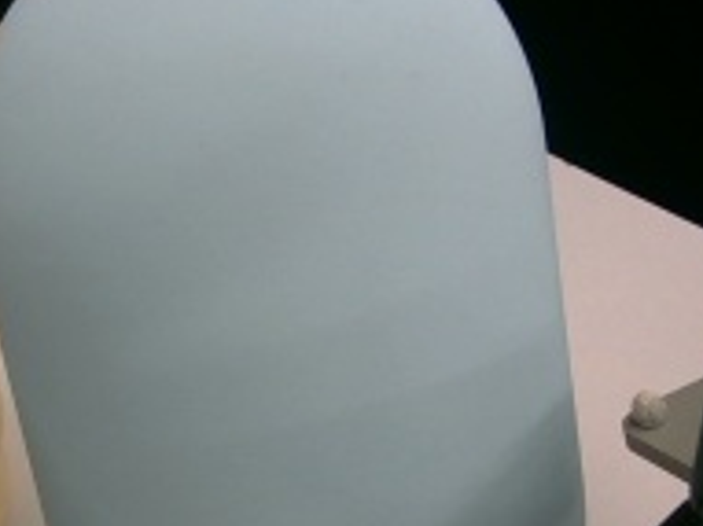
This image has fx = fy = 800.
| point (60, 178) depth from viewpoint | 0.087 m |
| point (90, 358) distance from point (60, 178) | 0.021 m |
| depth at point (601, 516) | 0.314 m |
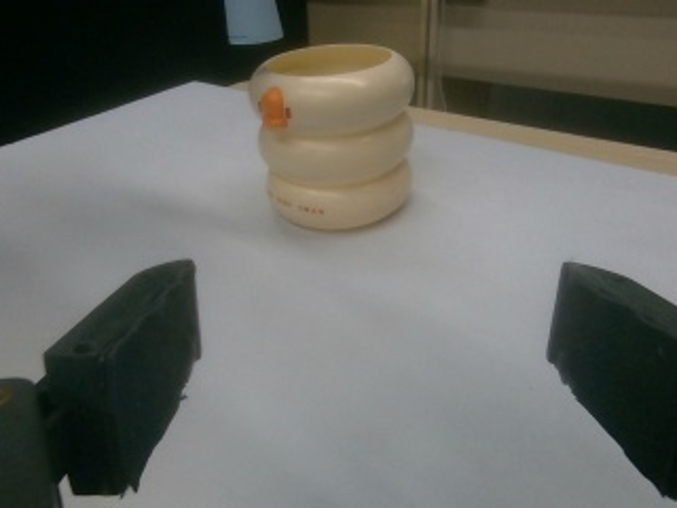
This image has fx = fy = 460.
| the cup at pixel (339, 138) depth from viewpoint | 0.269 m |
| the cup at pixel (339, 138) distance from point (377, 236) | 0.070 m |
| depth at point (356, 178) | 0.283 m |
